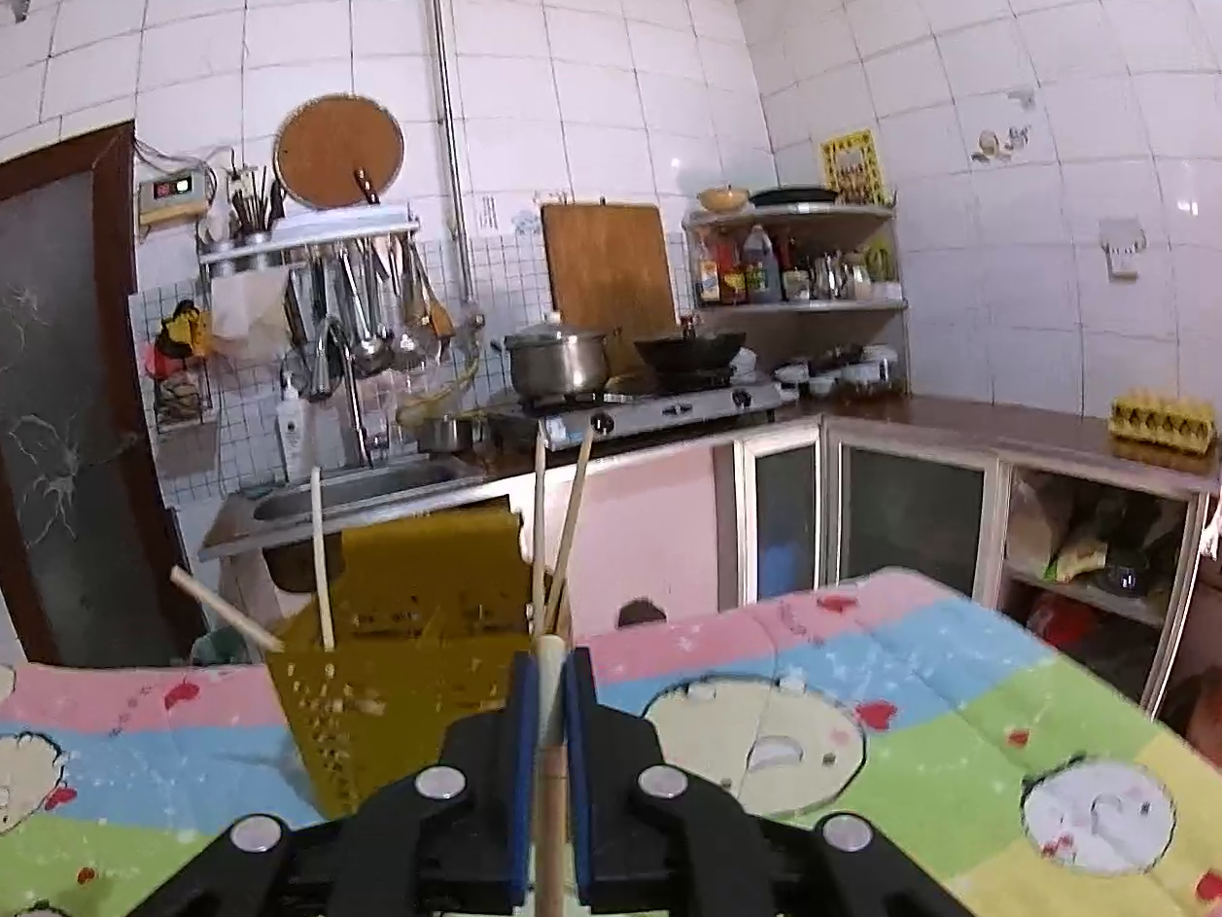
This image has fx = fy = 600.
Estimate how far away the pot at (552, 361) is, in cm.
144.5
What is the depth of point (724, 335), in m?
1.494
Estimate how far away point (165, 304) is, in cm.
130.2
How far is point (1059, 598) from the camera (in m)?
1.038
